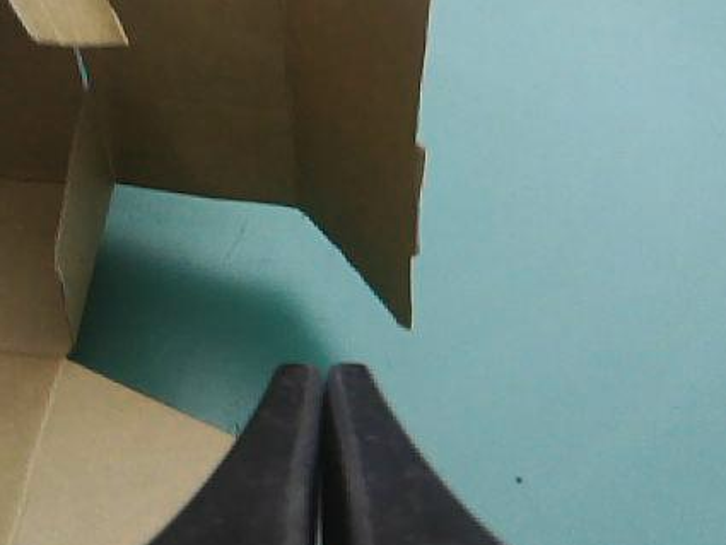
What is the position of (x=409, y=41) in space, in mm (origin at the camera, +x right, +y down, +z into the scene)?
(15, -75, 271)

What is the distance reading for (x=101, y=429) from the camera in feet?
1.222

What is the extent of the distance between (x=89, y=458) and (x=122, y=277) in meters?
0.116

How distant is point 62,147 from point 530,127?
0.292 m

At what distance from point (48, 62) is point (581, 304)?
30.1 cm

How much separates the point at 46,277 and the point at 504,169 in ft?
0.904

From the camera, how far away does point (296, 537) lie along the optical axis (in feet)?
0.260

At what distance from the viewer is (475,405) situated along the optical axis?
43.0 centimetres

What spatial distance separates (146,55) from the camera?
357 mm

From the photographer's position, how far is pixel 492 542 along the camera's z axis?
0.080m

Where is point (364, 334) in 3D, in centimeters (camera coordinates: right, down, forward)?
(0.1, 3.2, 44.8)

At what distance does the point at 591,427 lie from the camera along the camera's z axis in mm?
430

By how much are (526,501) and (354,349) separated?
109 millimetres

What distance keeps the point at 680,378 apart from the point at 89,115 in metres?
0.322

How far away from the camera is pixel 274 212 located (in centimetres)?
48.8

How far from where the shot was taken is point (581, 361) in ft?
1.479

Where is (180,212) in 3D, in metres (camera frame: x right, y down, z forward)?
(-0.106, -0.034, 0.482)

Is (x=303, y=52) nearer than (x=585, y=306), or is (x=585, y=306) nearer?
(x=303, y=52)

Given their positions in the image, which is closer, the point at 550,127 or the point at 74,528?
the point at 74,528

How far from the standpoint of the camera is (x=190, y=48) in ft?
1.156

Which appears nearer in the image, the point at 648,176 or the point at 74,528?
the point at 74,528
